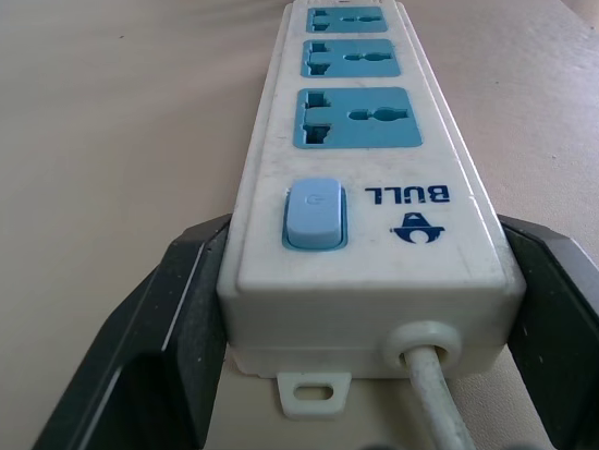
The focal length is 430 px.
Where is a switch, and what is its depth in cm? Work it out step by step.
Pixel: (315, 207)
Edge pixels: (286, 214), (341, 214)
Size in pixels = 341 - 286 = 55 px
Actual size: about 1.1 cm
Depth = focal length * actual size / size in pixels = 430 * 1.1 / 55 = 8.6 cm
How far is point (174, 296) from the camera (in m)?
0.07
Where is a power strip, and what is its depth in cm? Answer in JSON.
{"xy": [368, 253], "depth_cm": 8.1}
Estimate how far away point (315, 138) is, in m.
0.12
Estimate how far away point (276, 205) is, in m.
0.09
